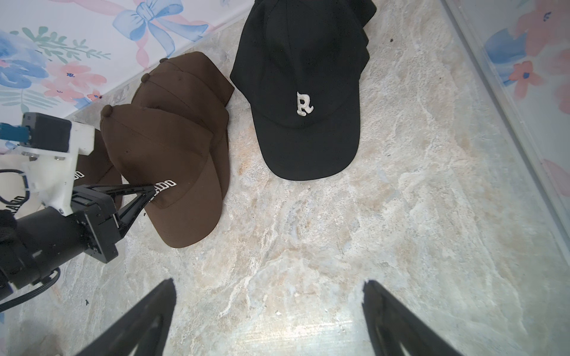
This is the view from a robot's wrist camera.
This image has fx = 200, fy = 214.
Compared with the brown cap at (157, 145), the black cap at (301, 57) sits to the right in the photo.
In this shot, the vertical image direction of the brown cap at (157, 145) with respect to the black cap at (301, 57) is down.
